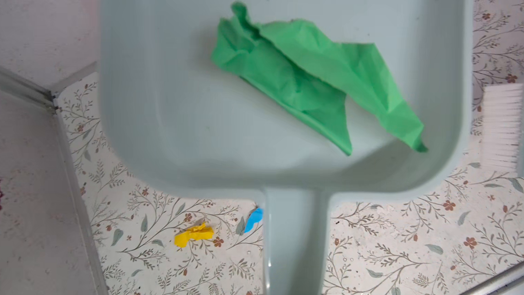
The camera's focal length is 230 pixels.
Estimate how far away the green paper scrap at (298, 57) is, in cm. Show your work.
Physical size ≈ 8.5 cm
Opposite edges: (233, 12), (421, 141)
Size in the image = √((421 - 233)² + (141 - 12)²) = 228 px
Distance from the camera = focal length · physical size / size in the image = 230 · 8.5 / 228 = 8.6 cm
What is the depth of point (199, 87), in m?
0.10
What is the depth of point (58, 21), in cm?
46.4
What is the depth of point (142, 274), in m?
0.44
